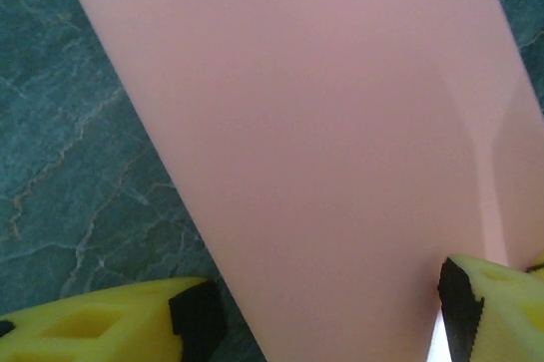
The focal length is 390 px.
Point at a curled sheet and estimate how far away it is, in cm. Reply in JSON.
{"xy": [313, 55], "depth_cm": 9.0}
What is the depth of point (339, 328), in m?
0.093
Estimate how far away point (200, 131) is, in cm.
8.6
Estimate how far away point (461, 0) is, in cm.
9.6
